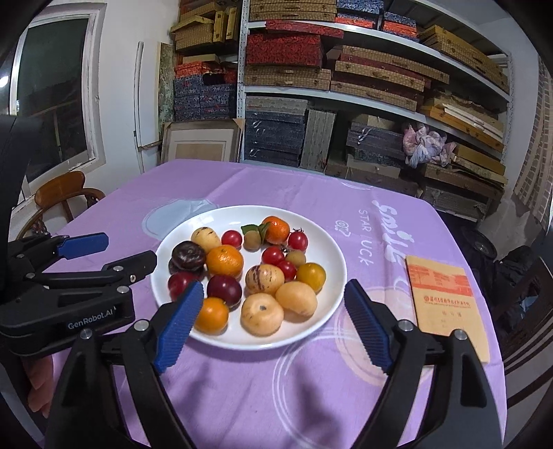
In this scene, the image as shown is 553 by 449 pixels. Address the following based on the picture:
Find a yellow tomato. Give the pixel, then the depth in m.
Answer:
(310,275), 0.243 m

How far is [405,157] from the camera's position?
3.437 feet

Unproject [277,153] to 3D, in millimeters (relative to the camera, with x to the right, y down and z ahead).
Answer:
(25, -485, 1335)

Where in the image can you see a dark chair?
(525, 311)

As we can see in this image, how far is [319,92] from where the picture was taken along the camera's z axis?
1033 mm

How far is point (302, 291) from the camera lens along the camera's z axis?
0.212 meters

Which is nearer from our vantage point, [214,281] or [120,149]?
[214,281]

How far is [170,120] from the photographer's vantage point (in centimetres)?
139.5

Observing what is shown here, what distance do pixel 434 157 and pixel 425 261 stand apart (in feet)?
3.342

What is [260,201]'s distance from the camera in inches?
18.47

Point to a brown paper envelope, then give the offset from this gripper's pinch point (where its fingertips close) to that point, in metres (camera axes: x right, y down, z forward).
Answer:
(446,304), offset (0.270, 0.084, 0.104)

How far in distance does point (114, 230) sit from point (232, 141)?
3.479ft

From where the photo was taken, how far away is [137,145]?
1.206 meters

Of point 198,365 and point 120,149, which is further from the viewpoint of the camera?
point 120,149

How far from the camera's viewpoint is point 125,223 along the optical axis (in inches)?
14.68

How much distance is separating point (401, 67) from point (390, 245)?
115.6cm

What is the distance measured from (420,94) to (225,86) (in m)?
1.280

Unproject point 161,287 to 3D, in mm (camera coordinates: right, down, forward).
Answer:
(-135, 72, 224)

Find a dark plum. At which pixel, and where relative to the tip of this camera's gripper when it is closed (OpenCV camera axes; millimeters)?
(188, 255), offset (-103, -3, 111)

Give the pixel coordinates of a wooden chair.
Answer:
(62, 193)

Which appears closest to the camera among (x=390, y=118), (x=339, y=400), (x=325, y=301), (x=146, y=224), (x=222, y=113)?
(x=339, y=400)

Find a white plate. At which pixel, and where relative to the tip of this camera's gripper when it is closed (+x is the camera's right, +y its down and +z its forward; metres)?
[331, 276], offset (0.075, 0.028, 0.137)

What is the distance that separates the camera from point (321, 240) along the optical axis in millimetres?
317
